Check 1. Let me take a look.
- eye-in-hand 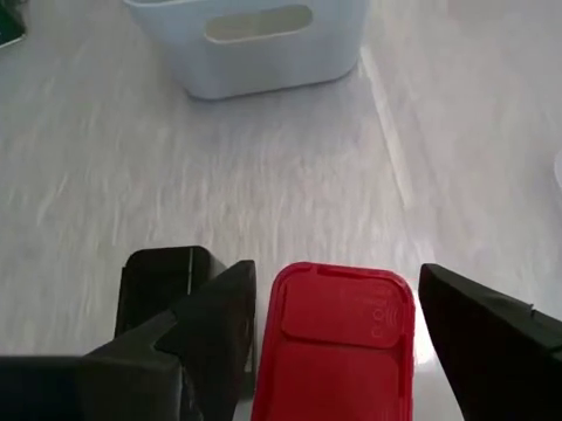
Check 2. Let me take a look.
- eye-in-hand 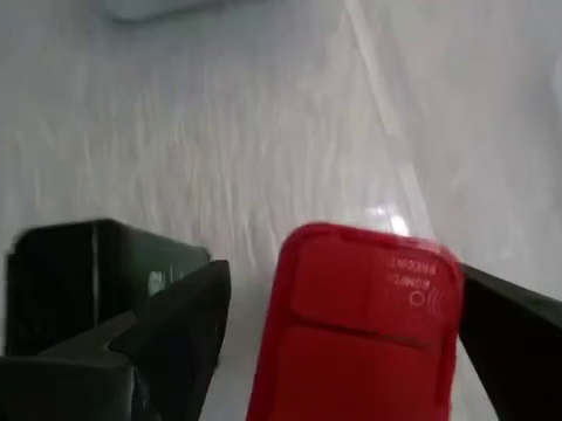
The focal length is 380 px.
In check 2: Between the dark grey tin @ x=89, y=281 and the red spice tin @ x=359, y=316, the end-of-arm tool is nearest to the red spice tin.
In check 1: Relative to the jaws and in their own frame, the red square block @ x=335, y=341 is 0.001 meters left, 0.022 meters down and 0.000 meters back.
